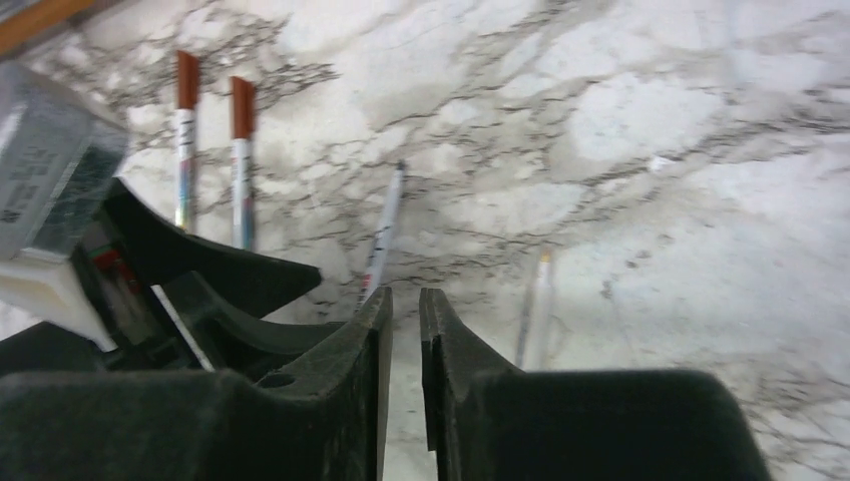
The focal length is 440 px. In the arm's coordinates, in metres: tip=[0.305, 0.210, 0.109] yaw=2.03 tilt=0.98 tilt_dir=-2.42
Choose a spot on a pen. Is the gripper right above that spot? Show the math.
Pen: pixel (382, 239)
Going straight down, the gripper lands at: (476, 285)
Offset right in the picture ≈ -0.056 m
Offset up in the picture ≈ 0.027 m
Picture right, in the arm's axes = (cos(yaw), sin(yaw)) = (cos(2.03), sin(2.03)) = (-0.443, 0.896)
Picture up, in the arm's axes = (-sin(yaw), cos(yaw)) = (-0.896, -0.443)
Move = offset right × picture right + offset up × picture up = -0.056 × (-0.443, 0.896) + 0.027 × (-0.896, -0.443) = (0.001, -0.062) m
New position = tip + move = (0.305, 0.210) + (0.001, -0.062) = (0.306, 0.148) m
Distance to move = √(0.001² + (-0.062)²) = 0.062 m
Lined up (within 0.02 m)? 0.062 ≥ 0.02, so no
